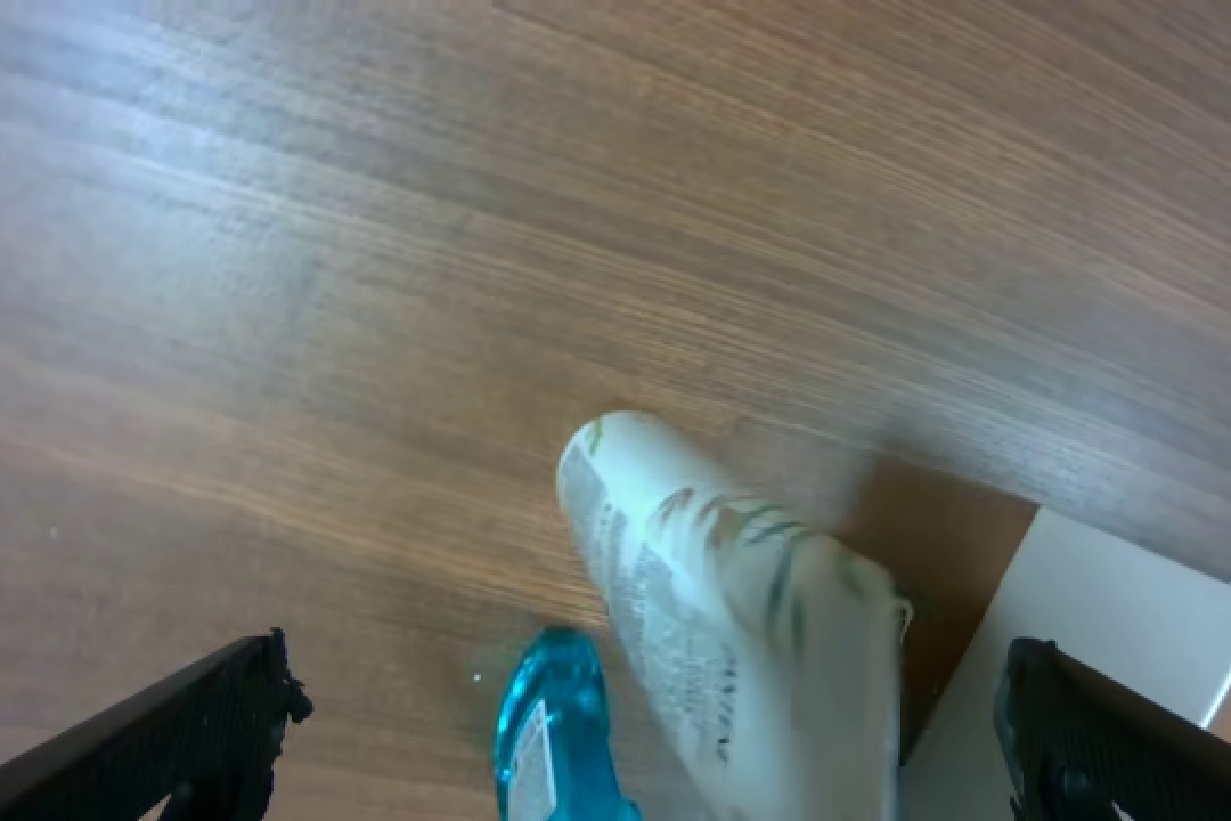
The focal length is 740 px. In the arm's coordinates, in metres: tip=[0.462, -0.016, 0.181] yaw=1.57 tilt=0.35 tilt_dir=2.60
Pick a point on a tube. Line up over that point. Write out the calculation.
Tube: pixel (712, 616)
Where the gripper would land: (550, 420)
Gap right in the picture: about 0.016 m
Gap up in the picture: about -0.003 m
Picture right, in the arm's axes = (cos(yaw), sin(yaw)) = (cos(1.57), sin(1.57)) = (0.001, 1.000)
Picture up, in the arm's axes = (-sin(yaw), cos(yaw)) = (-1.000, 0.001)
Move = gap right * picture right + gap up * picture up = 0.016 * (0.001, 1.000) + (-0.003) * (-1.000, 0.001) = (0.003, 0.016) m
Target = tip + move = (0.462, -0.016) + (0.003, 0.016) = (0.465, 0.000) m
Length of the move = sqrt(0.003^2 + 0.016^2) = 0.016 m
Lined up before moving (within 0.02 m)? 0.016 < 0.02, so yes
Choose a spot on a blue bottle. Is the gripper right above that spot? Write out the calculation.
Blue bottle: pixel (555, 730)
Where the gripper would land: (550, 420)
Gap right in the picture: about -0.003 m
Gap up in the picture: about -0.093 m
Picture right, in the arm's axes = (cos(yaw), sin(yaw)) = (cos(1.57), sin(1.57)) = (0.001, 1.000)
Picture up, in the arm's axes = (-sin(yaw), cos(yaw)) = (-1.000, 0.001)
Move = gap right * picture right + gap up * picture up = -0.003 * (0.001, 1.000) + (-0.093) * (-1.000, 0.001) = (0.093, -0.003) m
Target = tip + move = (0.462, -0.016) + (0.093, -0.003) = (0.555, -0.019) m
Length of the move = sqrt(0.093^2 + (-0.003)^2) = 0.093 m
Lined up (within 0.02 m)? 0.093 >= 0.02, so no
